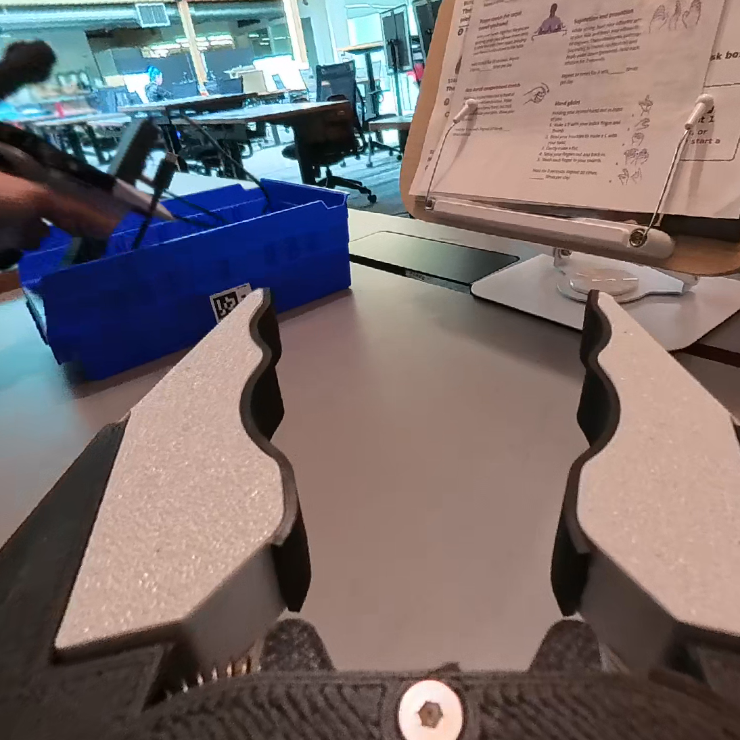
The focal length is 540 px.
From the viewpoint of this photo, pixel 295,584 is 0.081 m away.
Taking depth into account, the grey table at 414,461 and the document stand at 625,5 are 0.340 m apart.
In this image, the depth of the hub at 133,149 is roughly 0.556 m.
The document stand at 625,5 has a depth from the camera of 0.342 m.
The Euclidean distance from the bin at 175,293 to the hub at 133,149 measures 0.171 m.
